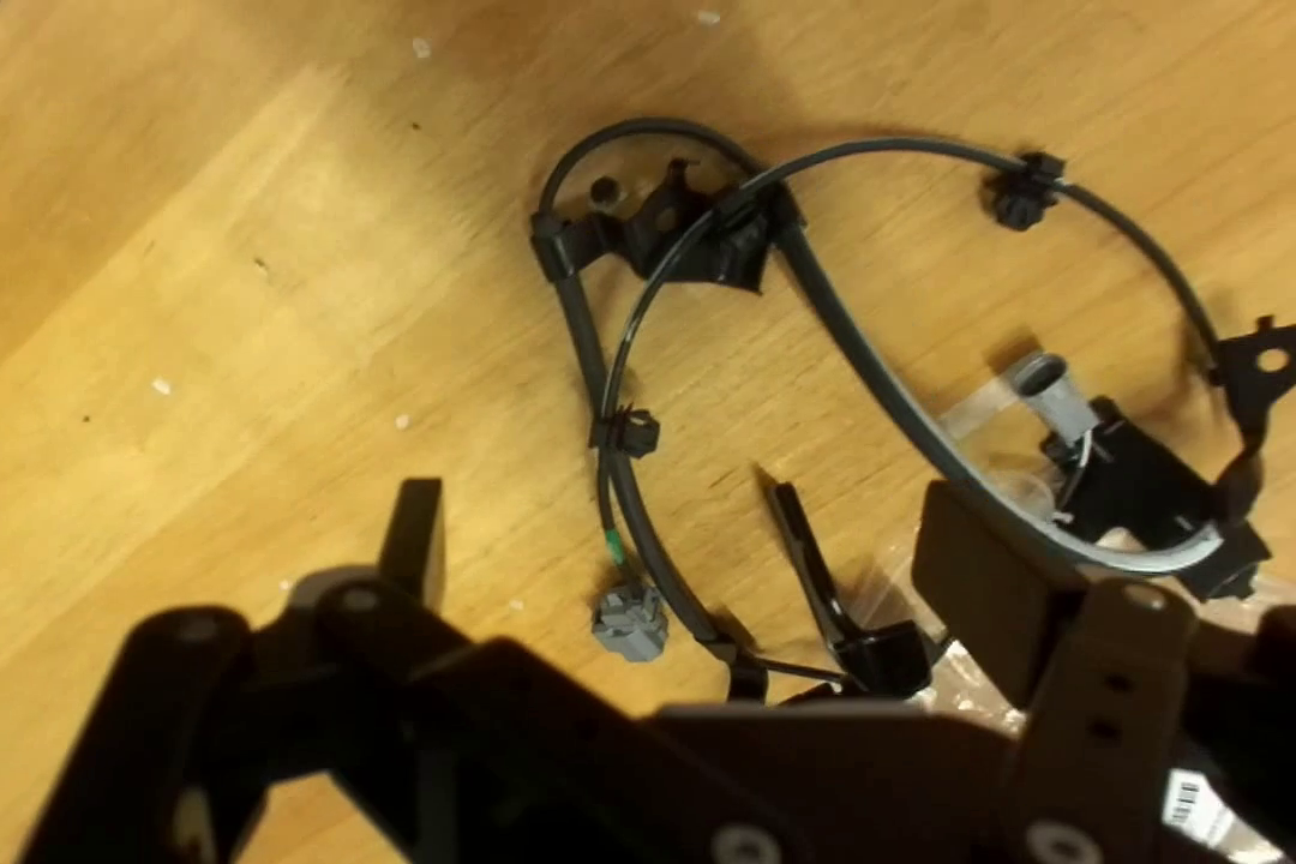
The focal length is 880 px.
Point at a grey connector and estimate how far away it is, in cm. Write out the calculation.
Position in the image: (631, 616)
Edges: (593, 623), (666, 623)
Span in the image = 666 - 593 = 73 px
True span ≈ 2.8 cm
Depth = focal length × true span / span in the image = 880 × 2.8 / 73 = 33.8 cm
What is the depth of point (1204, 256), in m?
0.28
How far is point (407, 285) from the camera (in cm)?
28.4
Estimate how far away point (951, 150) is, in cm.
26.4
